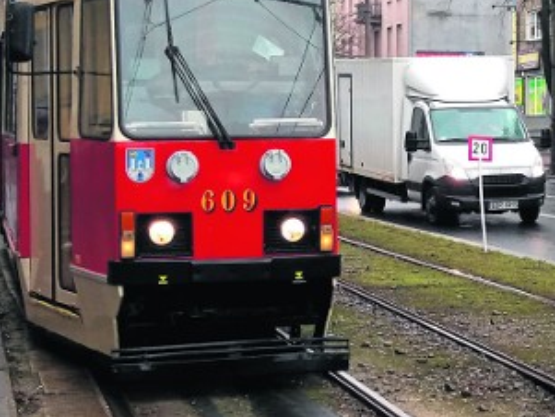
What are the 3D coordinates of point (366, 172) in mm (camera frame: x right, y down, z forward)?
(1772, -720, 27721)

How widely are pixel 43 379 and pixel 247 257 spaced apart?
1980 mm

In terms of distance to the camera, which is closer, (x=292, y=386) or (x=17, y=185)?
(x=292, y=386)

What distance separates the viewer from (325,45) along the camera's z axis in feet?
29.9

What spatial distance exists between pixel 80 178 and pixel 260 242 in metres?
1.31

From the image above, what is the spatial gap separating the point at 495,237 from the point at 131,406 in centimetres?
1383

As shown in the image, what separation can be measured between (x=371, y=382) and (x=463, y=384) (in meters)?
0.64

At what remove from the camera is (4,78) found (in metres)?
13.0

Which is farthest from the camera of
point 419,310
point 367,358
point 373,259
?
point 373,259

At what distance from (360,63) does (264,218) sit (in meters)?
18.6

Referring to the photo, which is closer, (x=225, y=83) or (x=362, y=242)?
(x=225, y=83)

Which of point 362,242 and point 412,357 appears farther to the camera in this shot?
point 362,242

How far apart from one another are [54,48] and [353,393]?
3.18 m

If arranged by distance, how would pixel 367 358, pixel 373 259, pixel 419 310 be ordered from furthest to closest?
pixel 373 259
pixel 419 310
pixel 367 358

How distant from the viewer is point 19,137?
11.1 m

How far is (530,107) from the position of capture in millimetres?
65241

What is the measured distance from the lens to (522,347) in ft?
35.6

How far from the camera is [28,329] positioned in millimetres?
11889

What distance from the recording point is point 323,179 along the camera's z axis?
9.01 metres

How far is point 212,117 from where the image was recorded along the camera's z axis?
28.8 ft

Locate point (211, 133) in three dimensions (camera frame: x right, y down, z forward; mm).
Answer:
(-415, -470, 8752)

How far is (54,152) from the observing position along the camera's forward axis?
9847 millimetres

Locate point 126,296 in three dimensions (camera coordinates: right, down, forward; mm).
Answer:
(-934, 542, 8721)
